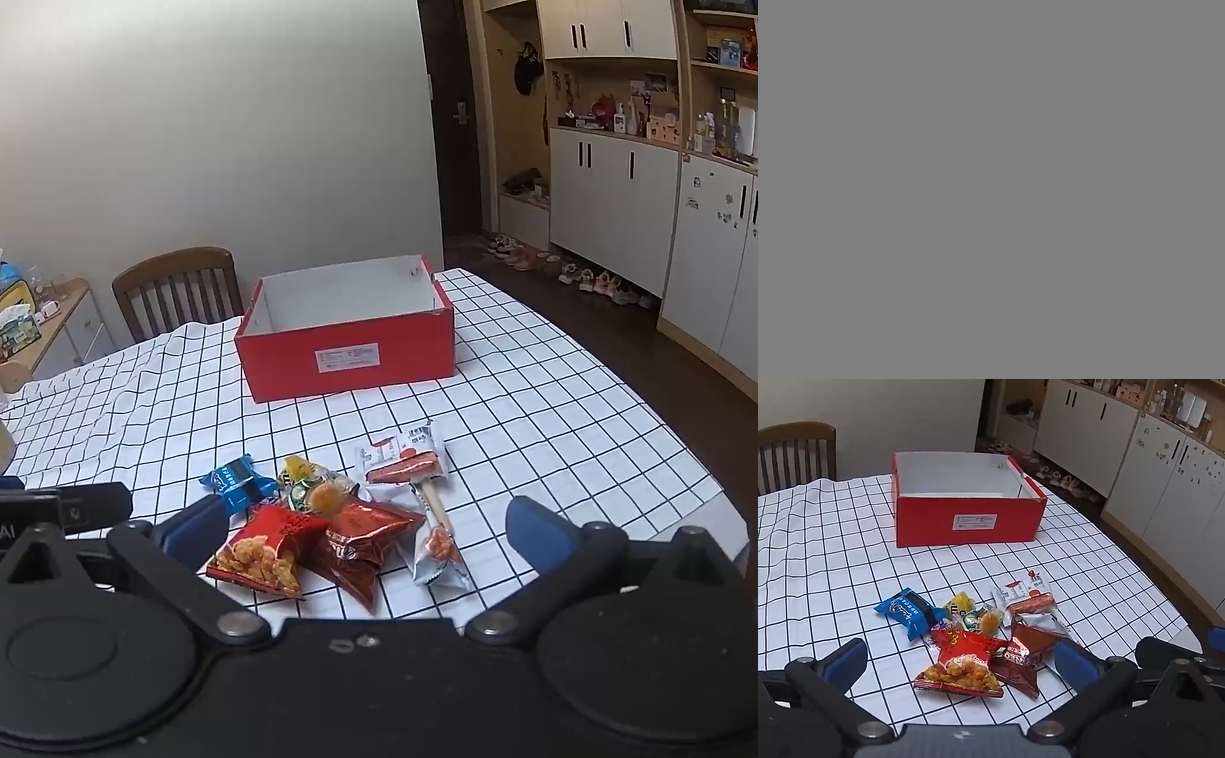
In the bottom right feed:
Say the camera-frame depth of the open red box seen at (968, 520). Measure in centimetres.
Maybe 52.5 cm.
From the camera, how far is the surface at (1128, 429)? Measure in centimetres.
The camera is 188.4 cm from the surface at (1128, 429).
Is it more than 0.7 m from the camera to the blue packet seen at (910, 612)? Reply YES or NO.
NO
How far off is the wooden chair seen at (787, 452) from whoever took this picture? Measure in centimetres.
Approximately 99.0 cm.
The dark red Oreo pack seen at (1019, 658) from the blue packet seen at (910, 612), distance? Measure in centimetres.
It's about 15.3 cm.
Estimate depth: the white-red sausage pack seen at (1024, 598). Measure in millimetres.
Maybe 448 mm.
